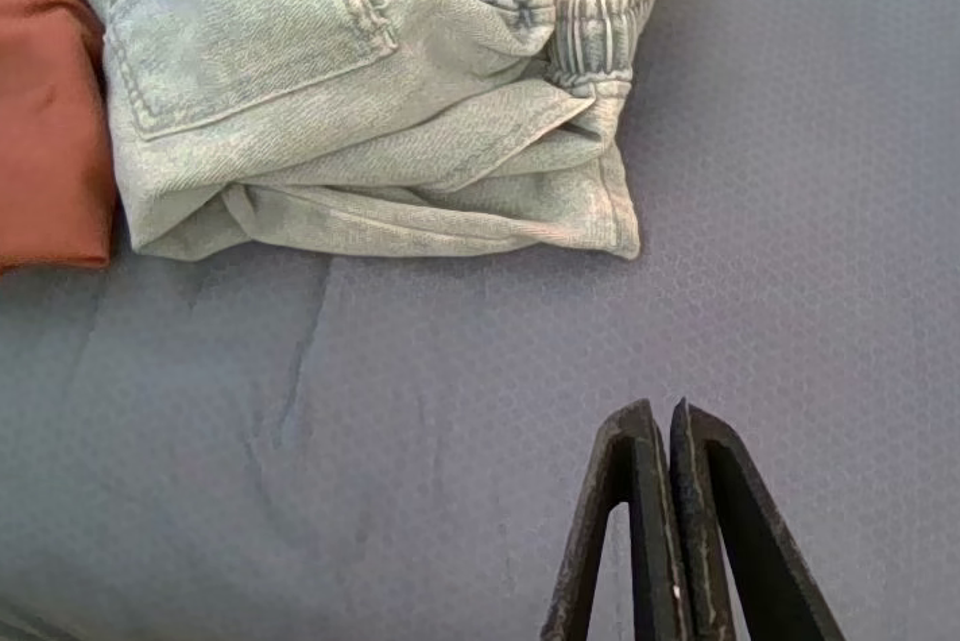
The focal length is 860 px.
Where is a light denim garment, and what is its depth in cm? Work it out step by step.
Location: (366, 103)
Edges: (108, 105), (622, 105)
Size in pixels = 622 - 108 = 514 px
Real size ≈ 27.2 cm
Distance from the camera = focal length · real size / size in pixels = 860 · 27.2 / 514 = 45.5 cm
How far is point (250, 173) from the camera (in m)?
0.45
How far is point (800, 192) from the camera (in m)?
0.54
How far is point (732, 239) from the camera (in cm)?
52.5
